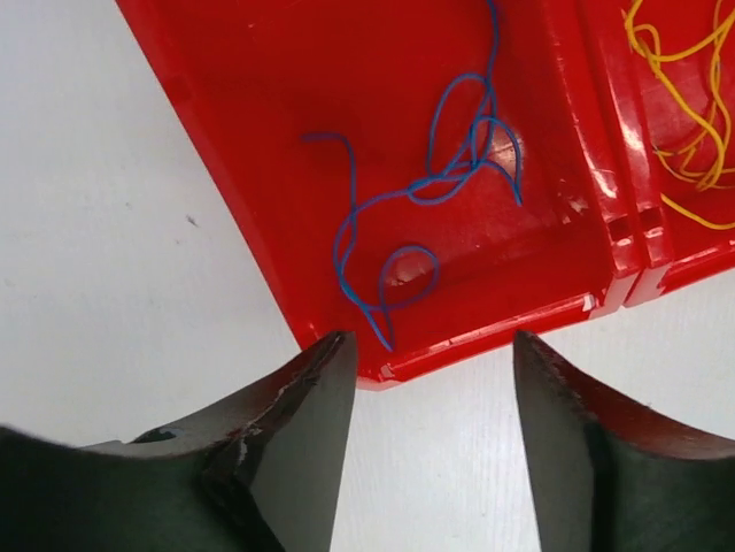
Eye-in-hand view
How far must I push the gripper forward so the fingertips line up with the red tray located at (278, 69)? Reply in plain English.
Still 12.6 centimeters.
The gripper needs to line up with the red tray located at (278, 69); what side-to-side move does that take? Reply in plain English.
6.7 centimeters to the left, roughly.
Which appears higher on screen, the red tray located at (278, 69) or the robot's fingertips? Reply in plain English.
In the frame, the red tray located at (278, 69) appears higher than the robot's fingertips.
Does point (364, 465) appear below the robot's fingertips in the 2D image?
Yes.
